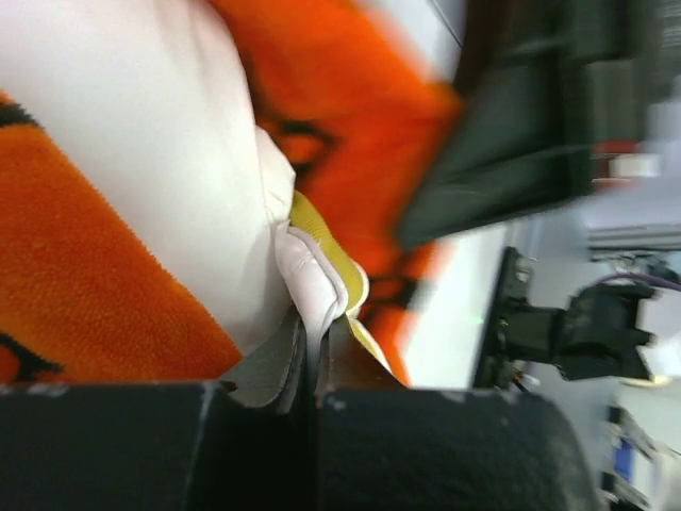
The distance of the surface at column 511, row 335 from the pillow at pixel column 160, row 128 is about 42.6 centimeters.
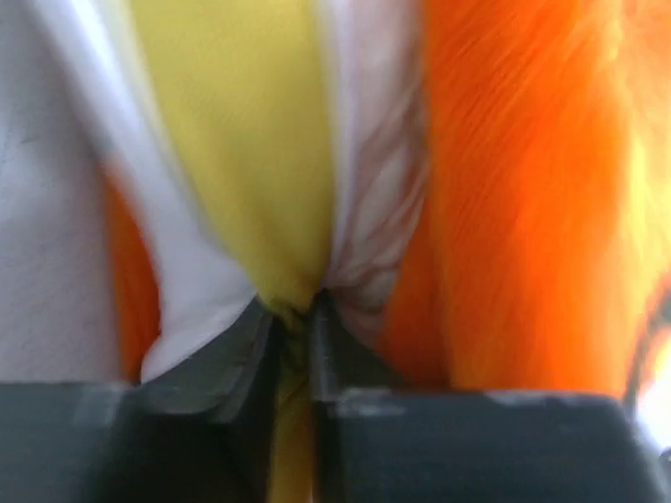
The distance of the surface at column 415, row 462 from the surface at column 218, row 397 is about 4.4 centimeters.
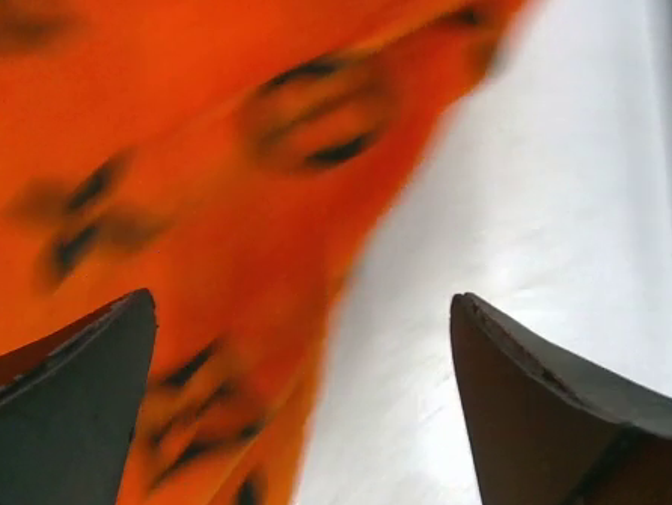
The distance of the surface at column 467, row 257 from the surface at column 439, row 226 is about 2.3 centimeters.
